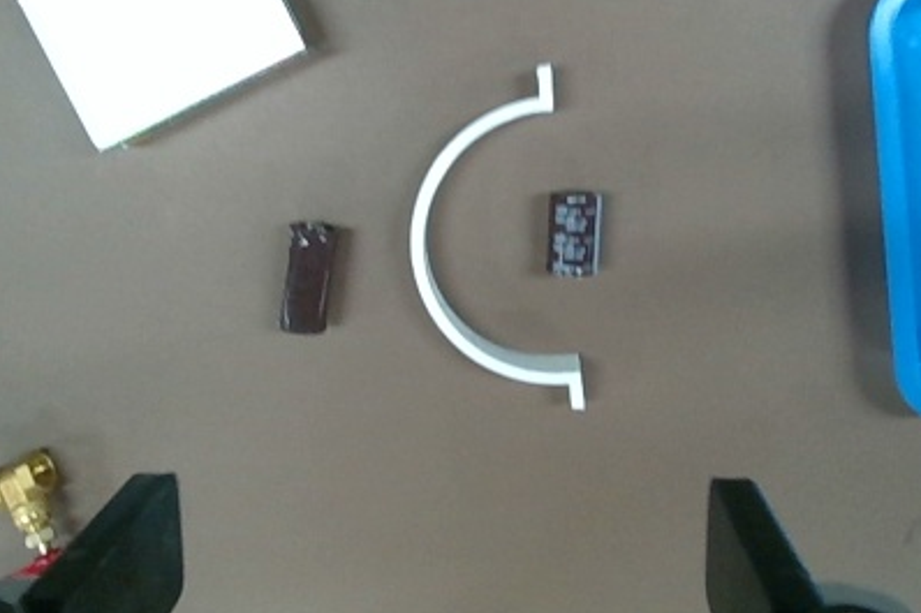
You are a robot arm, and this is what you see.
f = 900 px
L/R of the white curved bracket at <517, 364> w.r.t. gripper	Right.
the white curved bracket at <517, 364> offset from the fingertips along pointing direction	14.1 in.
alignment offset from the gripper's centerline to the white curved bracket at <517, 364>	0.8 in to the right / 2.9 in down.
